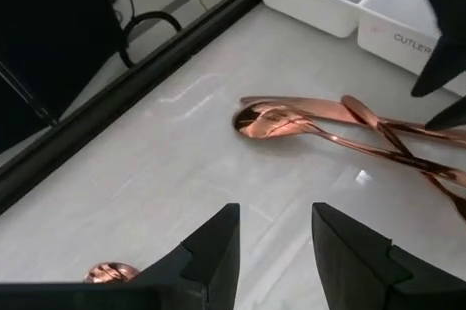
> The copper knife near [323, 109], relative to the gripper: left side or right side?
Right.
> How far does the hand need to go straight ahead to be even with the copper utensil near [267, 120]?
17.1 centimeters from the fingertips.
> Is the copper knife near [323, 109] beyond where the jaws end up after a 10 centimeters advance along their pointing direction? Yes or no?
Yes
